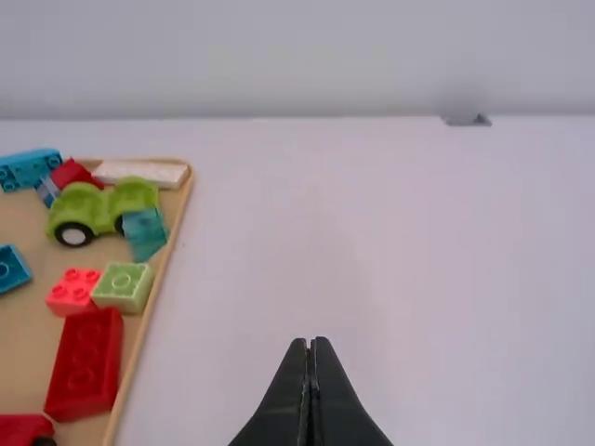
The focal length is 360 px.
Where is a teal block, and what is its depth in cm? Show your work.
Pixel: (144, 232)
Edges: (138, 212), (152, 255)
Size in the image = sqrt((152 - 138)**2 + (255 - 212)**2) = 45 px
True size ~ 3.9 cm
Distance = focal length * true size / size in the image = 360 * 3.9 / 45 = 31.2 cm
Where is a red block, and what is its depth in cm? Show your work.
Pixel: (85, 364)
Edges: (75, 420), (101, 310)
Size in the image = sqrt((101 - 75)**2 + (420 - 310)**2) = 113 px
True size ~ 6.7 cm
Distance = focal length * true size / size in the image = 360 * 6.7 / 113 = 21.3 cm
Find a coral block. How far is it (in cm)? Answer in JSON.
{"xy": [72, 291], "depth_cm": 26.3}
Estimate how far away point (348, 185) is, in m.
0.401
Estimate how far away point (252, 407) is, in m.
0.228
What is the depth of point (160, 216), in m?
0.320
